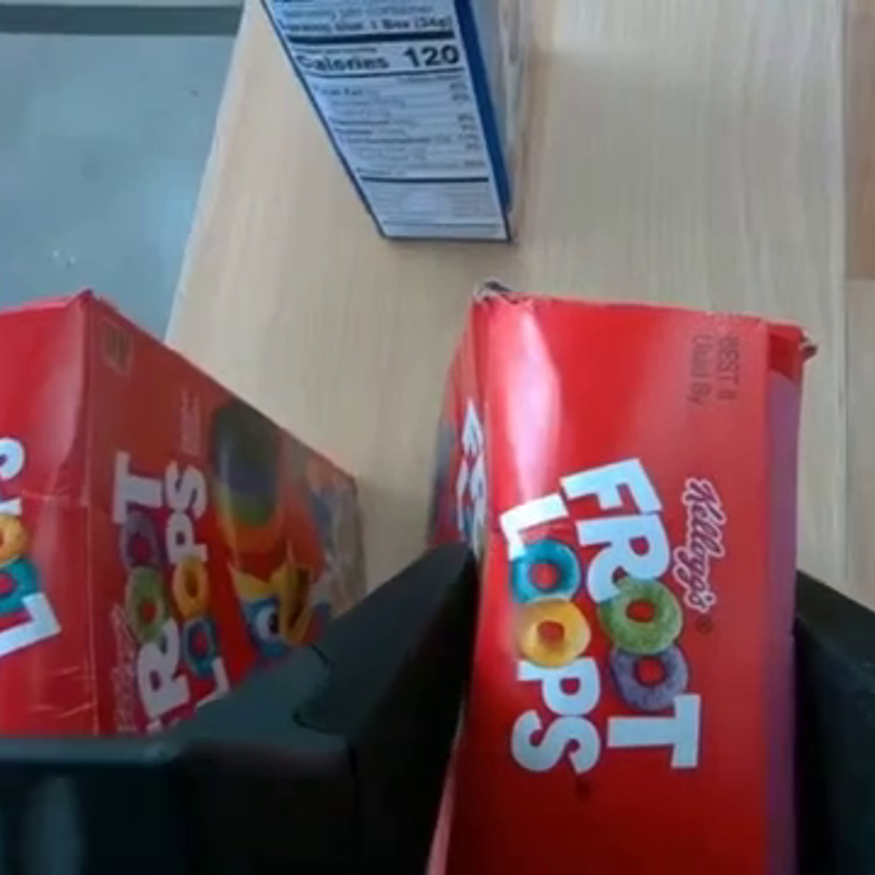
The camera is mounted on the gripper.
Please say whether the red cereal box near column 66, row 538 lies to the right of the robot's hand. No.
